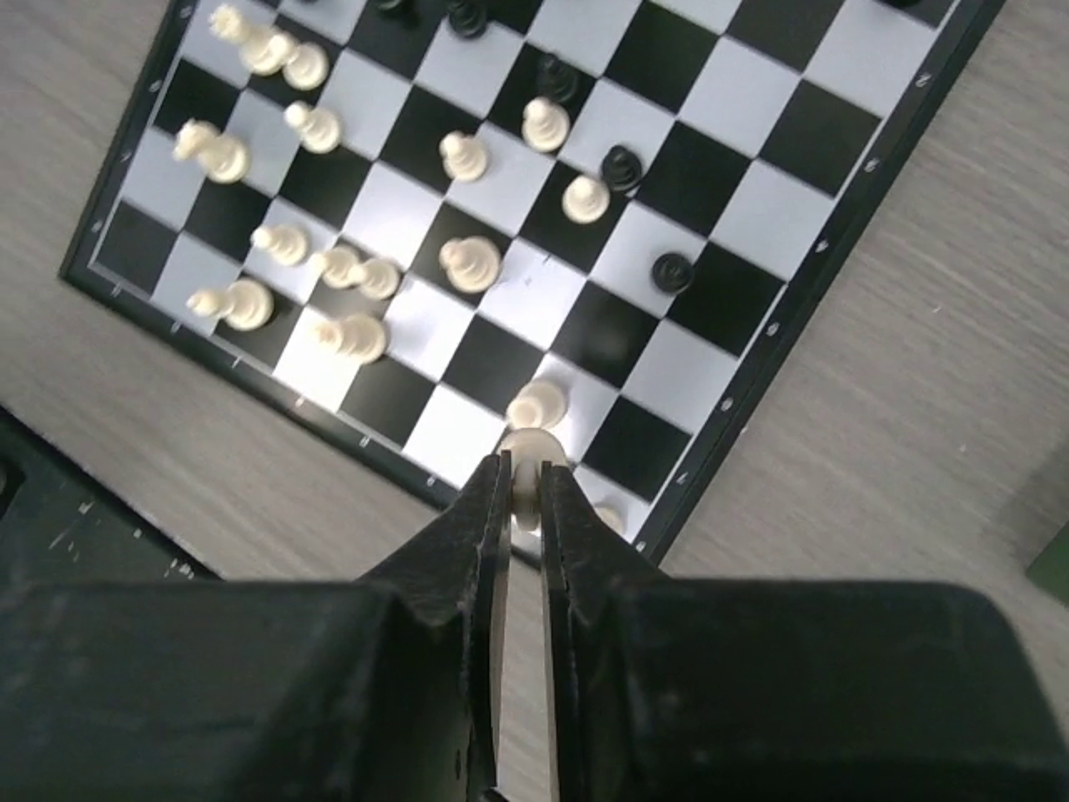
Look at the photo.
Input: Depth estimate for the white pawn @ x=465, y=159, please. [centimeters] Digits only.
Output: 23.2
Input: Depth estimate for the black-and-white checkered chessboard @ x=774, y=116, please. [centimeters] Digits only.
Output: 22.7
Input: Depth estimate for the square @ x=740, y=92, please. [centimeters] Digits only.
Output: 22.8
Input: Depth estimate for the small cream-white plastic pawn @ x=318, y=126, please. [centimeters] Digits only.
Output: 24.2
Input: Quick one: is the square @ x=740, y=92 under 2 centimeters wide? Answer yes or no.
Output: No.
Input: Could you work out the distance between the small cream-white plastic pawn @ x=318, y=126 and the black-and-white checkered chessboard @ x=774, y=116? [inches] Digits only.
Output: 6.5
